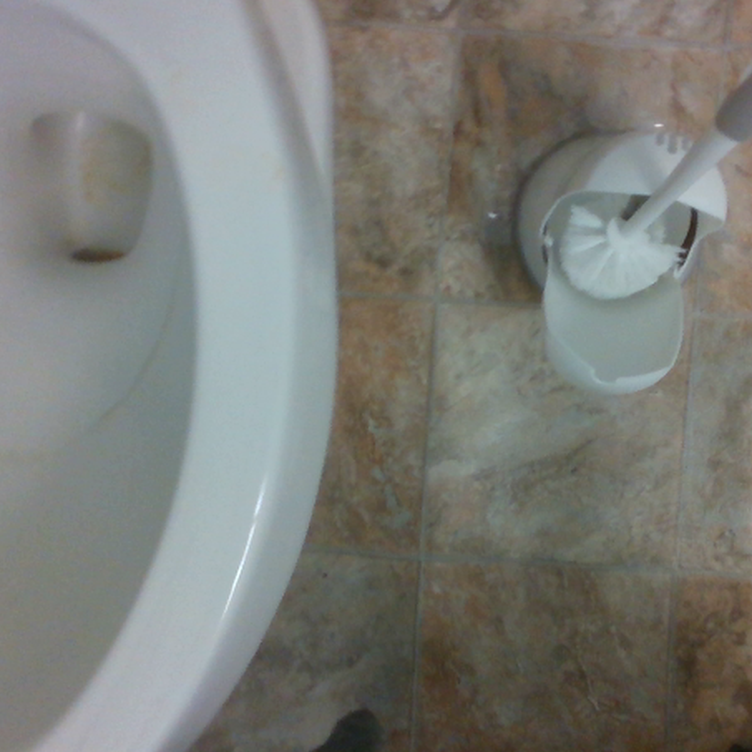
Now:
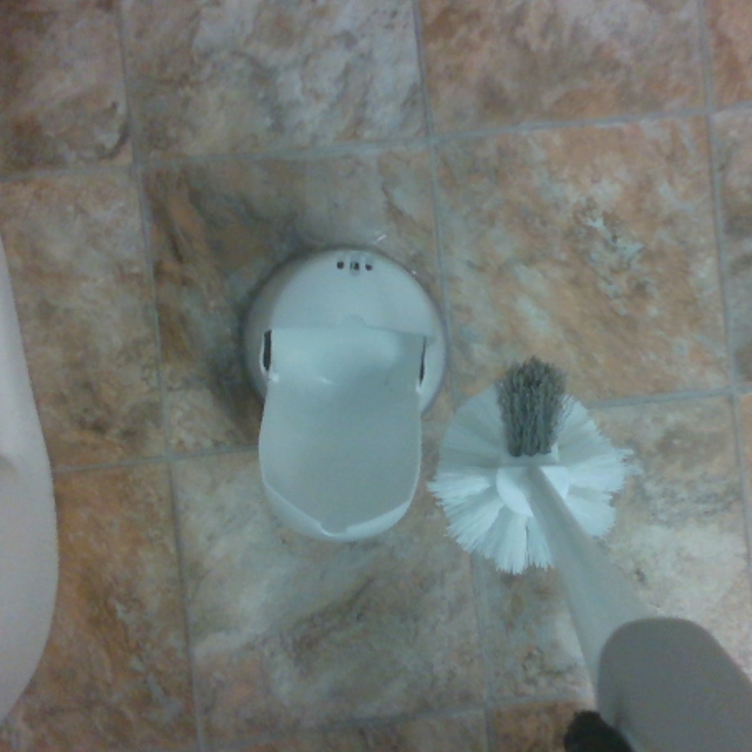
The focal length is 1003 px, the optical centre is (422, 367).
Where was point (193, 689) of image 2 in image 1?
[421, 504]
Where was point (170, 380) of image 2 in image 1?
[449, 231]
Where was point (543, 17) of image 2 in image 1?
out of view
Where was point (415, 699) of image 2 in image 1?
[610, 553]
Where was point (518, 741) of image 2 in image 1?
[695, 608]
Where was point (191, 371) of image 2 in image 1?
[469, 225]
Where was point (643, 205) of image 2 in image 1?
out of view
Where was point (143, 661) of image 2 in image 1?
[383, 472]
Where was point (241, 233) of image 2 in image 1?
[536, 108]
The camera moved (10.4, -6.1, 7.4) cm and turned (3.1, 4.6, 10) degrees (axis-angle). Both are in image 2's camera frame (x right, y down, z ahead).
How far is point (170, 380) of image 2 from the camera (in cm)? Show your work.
Match in image 1: (449, 231)
Lens distortion: small
With the camera's turn undone = (449, 231) rotated by (-3.1, -4.6, -10) degrees = (350, 290)
Parallax in x = 350 − 170 = 180 px
Pixels from centre = 350 − 422 = -72 px
Depth = (focal length × move right − pixels from centre × move ahead) / parallax = (1003 × 10.4 − (-72) × 7.4) / 180 = (10431.2 − (-532.8)) / 180 = 10964 / 180 = 60.9 cm
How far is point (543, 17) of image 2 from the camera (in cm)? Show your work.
Match in image 1: out of view, so can't triangulate
Depth by eye ≈ 63.3 cm
